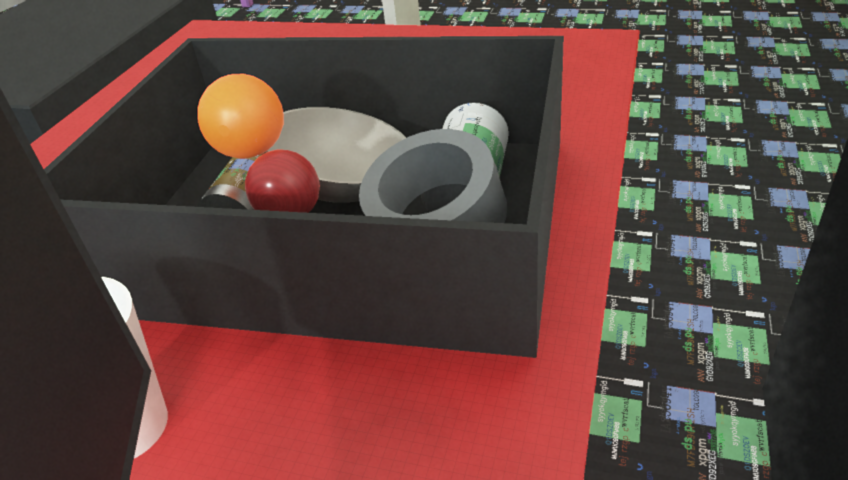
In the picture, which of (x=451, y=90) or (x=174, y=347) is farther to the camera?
(x=451, y=90)

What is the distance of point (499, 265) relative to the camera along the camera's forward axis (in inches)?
18.09

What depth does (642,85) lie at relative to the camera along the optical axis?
2.251m

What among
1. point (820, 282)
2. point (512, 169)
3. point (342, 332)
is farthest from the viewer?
point (820, 282)

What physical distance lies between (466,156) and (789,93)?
1.966 metres

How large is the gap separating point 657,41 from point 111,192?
7.485 ft

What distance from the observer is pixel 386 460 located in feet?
1.497

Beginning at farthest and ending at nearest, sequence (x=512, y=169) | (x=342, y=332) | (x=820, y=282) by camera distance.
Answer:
(x=820, y=282), (x=512, y=169), (x=342, y=332)

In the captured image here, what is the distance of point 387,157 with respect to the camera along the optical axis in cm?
55.5

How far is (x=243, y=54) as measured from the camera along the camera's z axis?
736 millimetres

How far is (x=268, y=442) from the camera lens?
0.476 metres

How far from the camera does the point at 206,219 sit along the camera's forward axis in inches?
19.26

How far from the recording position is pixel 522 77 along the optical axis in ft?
2.250

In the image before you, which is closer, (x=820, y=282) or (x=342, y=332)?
(x=342, y=332)

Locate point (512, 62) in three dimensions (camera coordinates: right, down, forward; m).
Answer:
(0.087, -0.175, 0.678)

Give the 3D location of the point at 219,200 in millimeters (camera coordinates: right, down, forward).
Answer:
(-184, -36, 620)

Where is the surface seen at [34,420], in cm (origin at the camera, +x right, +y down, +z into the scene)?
(-16.2, 7.5, 28.7)

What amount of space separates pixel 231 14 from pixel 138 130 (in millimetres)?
2697

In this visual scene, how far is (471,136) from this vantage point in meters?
0.540

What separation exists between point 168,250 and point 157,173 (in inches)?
8.05

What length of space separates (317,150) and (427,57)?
147 millimetres

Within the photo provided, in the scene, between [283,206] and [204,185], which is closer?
[283,206]

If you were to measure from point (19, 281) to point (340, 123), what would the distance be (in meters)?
0.459
